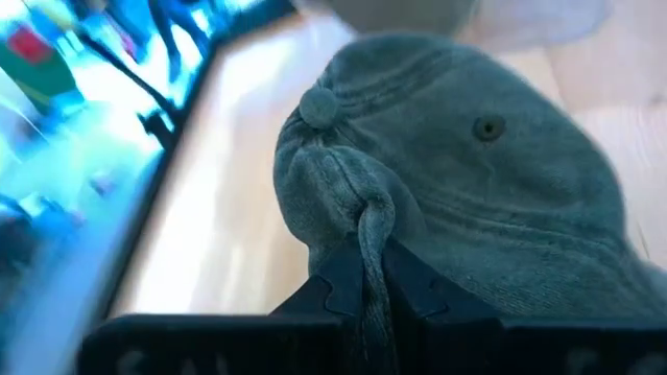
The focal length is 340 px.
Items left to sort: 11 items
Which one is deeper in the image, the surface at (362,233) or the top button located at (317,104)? The top button located at (317,104).
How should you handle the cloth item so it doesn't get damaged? Grip the fabric gently and avoid yanking it.
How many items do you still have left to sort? 11 items
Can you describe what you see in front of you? I see a grey-green fabric cap held at my gripper, above a light wooden surface. To the left, past a dark edge, there is a bright, blurry bluish area with some colourful shapes. The background is too out of focus to make out much detail.
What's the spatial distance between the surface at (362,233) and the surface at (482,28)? 29.0 cm.
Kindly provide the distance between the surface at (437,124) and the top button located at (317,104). 4.8 cm.
